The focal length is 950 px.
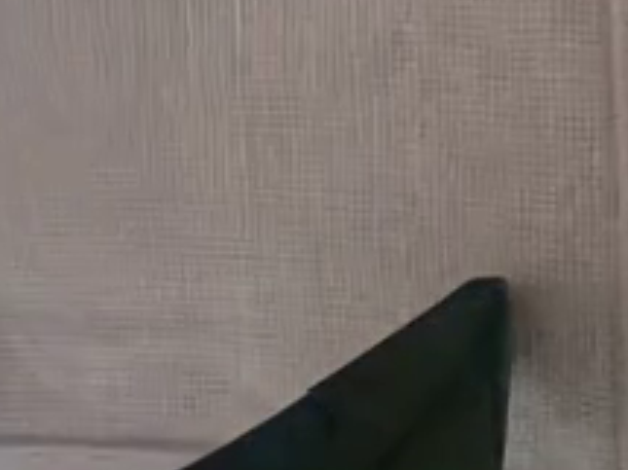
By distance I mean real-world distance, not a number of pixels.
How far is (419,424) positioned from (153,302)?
67mm

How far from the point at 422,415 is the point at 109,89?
7.5 cm

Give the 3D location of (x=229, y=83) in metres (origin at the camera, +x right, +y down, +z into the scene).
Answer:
(-0.010, -0.019, 0.125)

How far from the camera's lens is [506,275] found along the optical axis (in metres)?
0.114

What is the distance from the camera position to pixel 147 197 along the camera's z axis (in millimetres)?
130

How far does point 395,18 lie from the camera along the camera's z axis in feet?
0.378

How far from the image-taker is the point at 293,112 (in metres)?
0.122

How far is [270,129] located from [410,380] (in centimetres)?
5.3

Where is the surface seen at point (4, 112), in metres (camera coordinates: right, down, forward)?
(-0.039, -0.016, 0.137)

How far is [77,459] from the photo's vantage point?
0.138 m

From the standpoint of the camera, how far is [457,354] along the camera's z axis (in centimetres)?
8.3

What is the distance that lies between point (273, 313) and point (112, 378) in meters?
0.024

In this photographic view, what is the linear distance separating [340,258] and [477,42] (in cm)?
3.2

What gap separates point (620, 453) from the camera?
112 mm

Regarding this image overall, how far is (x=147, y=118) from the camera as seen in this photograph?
0.130 meters

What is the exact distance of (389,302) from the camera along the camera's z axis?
4.72 inches

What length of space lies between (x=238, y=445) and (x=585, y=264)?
0.181 feet

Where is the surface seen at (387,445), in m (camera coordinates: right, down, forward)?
(0.005, 0.015, 0.068)
